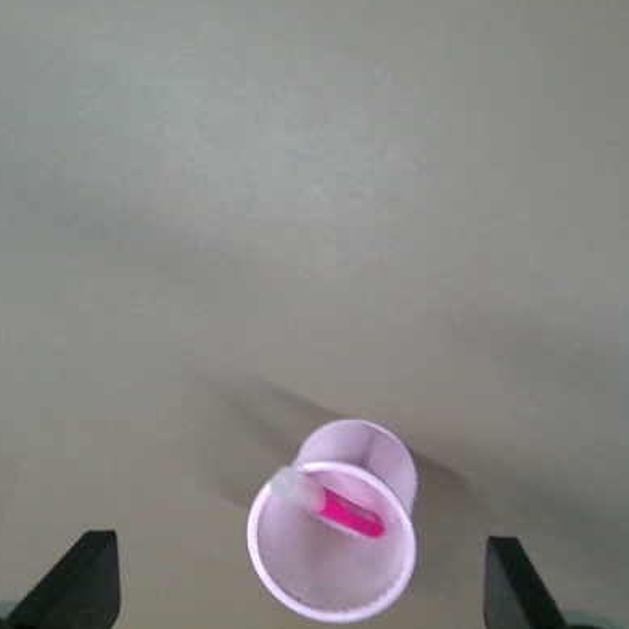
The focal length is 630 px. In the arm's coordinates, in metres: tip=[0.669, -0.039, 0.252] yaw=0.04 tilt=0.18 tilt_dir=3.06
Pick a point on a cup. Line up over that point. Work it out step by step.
Cup: pixel (333, 563)
Where the gripper would land: (391, 405)
Error right in the picture ≈ -0.033 m
Error up in the picture ≈ -0.092 m
Picture right, in the arm's axes = (cos(yaw), sin(yaw)) = (cos(0.04), sin(0.04)) = (0.999, 0.040)
Picture up, in the arm's axes = (-sin(yaw), cos(yaw)) = (-0.040, 0.999)
Move = error right × picture right + error up × picture up = -0.033 × (0.999, 0.040) + (-0.092) × (-0.040, 0.999) = (-0.029, -0.093) m
Target = tip + move = (0.669, -0.039) + (-0.029, -0.093) = (0.640, -0.132) m
Distance to move = √((-0.029)² + (-0.093)²) = 0.097 m
Lined up before moving (within 0.02 m)? 0.097 ≥ 0.02, so no
